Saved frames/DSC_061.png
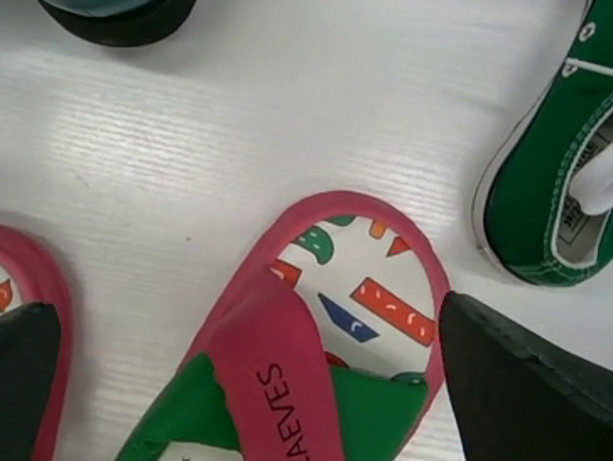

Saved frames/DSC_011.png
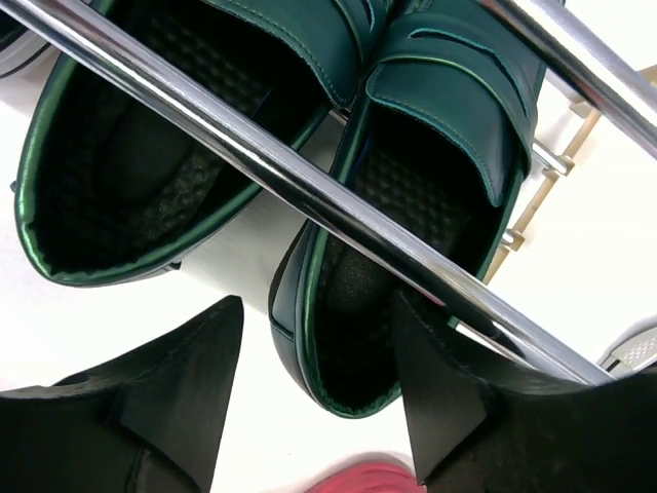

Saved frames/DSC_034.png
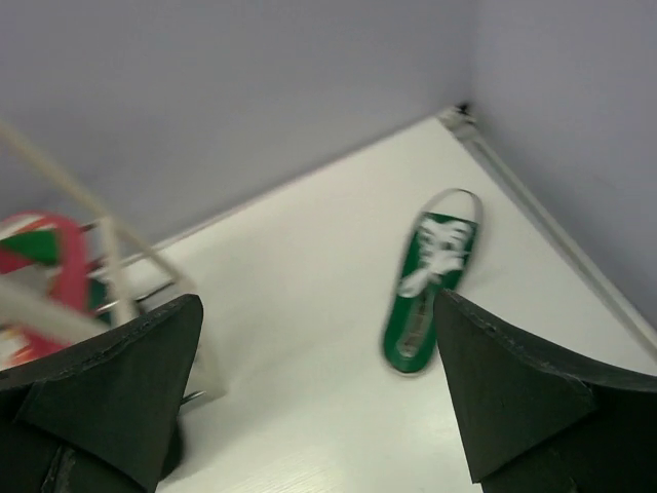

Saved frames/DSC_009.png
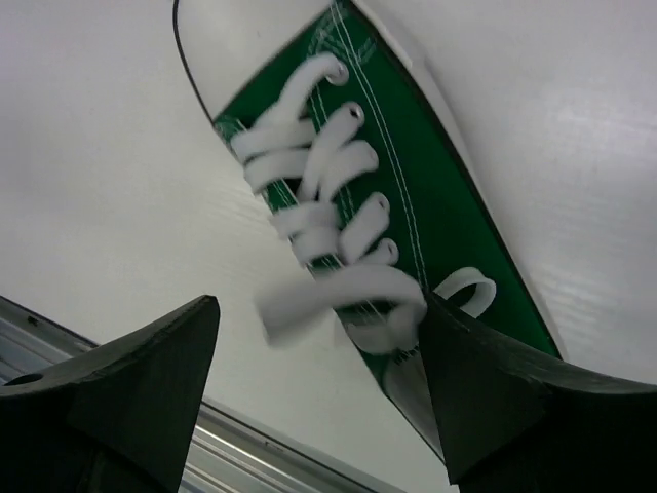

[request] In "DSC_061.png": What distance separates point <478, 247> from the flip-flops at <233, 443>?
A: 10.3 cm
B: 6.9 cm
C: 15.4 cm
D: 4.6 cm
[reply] C
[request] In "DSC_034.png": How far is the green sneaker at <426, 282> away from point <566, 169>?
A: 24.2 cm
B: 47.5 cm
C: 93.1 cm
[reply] A
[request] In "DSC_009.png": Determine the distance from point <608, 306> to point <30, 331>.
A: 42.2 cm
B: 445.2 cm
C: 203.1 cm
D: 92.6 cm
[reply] A
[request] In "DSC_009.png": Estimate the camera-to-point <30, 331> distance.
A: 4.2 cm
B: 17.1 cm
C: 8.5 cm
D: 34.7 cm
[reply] D
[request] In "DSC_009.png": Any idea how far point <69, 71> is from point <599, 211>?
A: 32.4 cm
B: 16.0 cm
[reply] A
